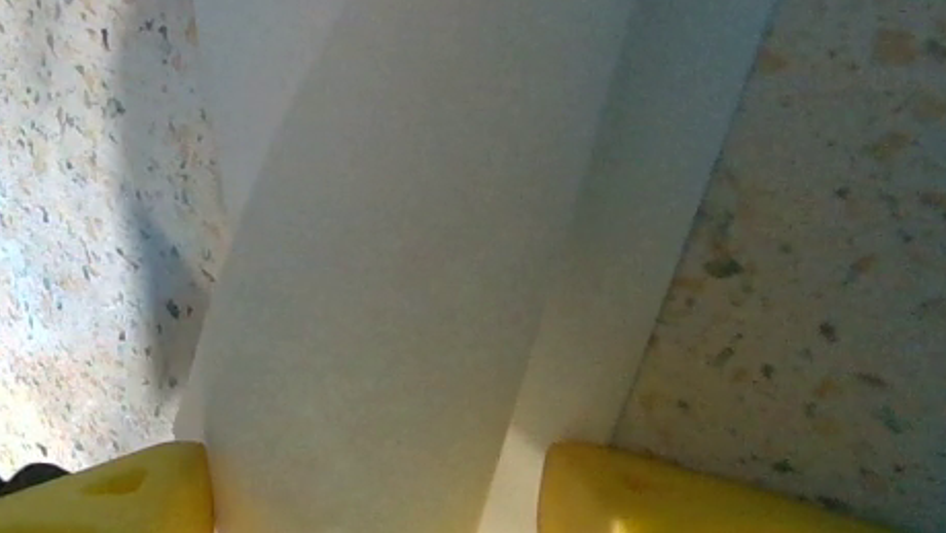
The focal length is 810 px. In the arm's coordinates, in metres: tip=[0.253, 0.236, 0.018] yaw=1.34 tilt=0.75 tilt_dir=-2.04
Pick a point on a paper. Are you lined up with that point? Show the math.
Paper: pixel (371, 330)
Where the gripper would land, going straight down: (379, 482)
Offset right in the picture ~ 0.000 m
Offset up in the picture ~ 0.019 m
Picture right, in the arm's axes = (cos(yaw), sin(yaw)) = (cos(1.34), sin(1.34)) = (0.229, 0.973)
Picture up, in the arm's axes = (-sin(yaw), cos(yaw)) = (-0.973, 0.229)
Move = offset right * picture right + offset up * picture up = 0.000 * (0.229, 0.973) + 0.019 * (-0.973, 0.229) = (-0.018, 0.004) m
Target = tip + move = (0.253, 0.236) + (-0.018, 0.004) = (0.235, 0.240) m
Length of the move = sqrt((-0.018)**2 + 0.004**2) = 0.018 m
Lined up (within 0.02 m)? 0.018 < 0.02, so yes
